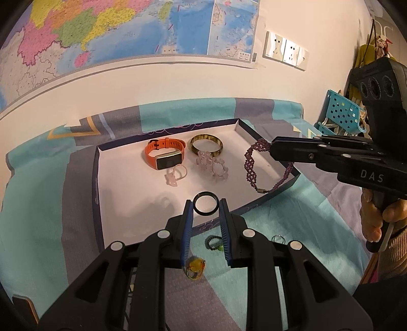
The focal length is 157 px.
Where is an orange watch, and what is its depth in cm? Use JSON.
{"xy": [164, 156], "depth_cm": 22.5}
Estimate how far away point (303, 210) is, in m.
0.21
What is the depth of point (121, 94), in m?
0.28
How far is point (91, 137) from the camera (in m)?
0.28
